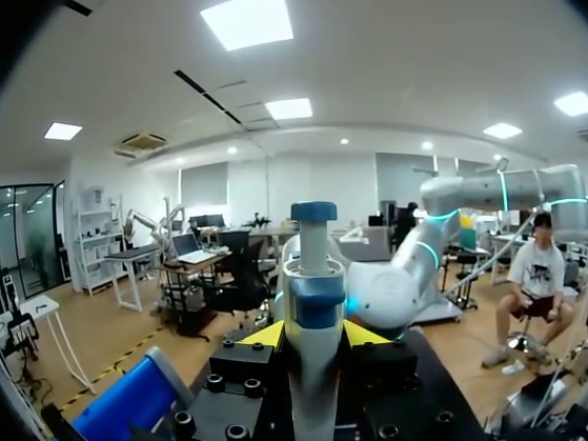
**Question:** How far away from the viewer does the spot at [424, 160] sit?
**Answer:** 4.889 m.

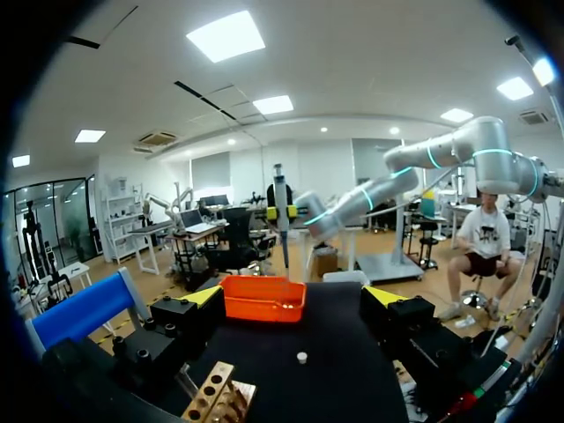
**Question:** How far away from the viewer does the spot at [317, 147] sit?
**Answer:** 4.960 m.

